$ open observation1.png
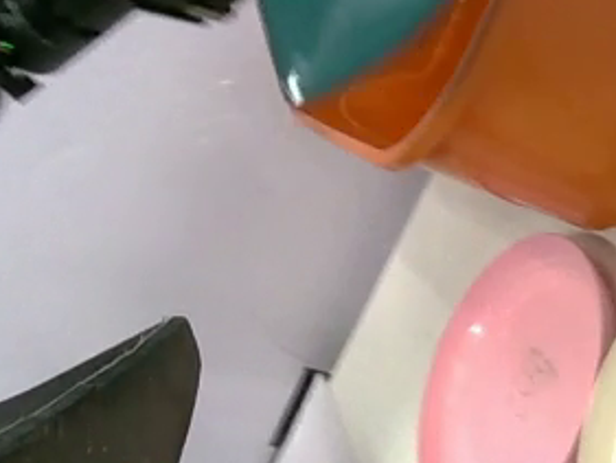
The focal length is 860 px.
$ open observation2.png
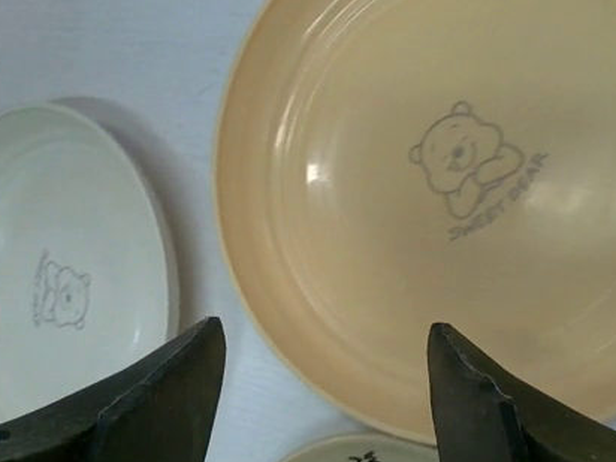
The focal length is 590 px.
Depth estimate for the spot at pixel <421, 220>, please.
226 millimeters from the camera.
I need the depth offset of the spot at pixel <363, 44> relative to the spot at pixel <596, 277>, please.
Around 48 millimeters deeper.
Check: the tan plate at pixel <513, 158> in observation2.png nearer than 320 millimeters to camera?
Yep
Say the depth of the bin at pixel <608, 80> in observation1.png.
I'd say 415 millimeters.
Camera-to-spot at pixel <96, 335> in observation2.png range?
311 millimeters, roughly.
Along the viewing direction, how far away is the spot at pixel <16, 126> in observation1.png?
It's roughly 820 millimeters from the lens.
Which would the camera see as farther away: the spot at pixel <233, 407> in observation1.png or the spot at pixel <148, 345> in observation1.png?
Farther: the spot at pixel <233, 407> in observation1.png
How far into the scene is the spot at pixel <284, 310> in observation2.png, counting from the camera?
Its depth is about 241 millimeters.
